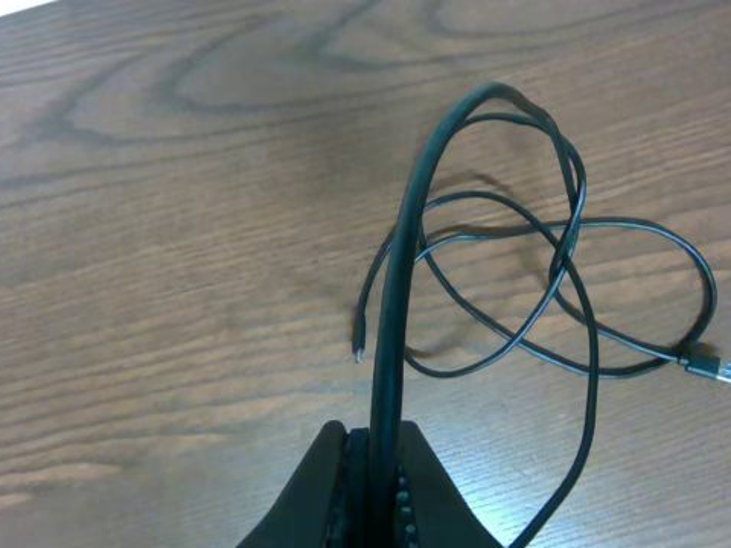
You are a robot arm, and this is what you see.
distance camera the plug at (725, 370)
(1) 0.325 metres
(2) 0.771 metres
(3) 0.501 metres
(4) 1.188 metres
1
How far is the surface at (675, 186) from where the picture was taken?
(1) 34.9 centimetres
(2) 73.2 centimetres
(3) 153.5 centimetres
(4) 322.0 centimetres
1
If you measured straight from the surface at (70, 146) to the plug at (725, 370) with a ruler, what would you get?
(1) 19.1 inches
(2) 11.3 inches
1
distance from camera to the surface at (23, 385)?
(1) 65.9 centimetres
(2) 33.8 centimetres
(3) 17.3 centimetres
2
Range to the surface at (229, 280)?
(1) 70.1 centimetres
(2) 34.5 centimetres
2
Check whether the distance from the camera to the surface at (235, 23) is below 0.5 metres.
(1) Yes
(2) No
1
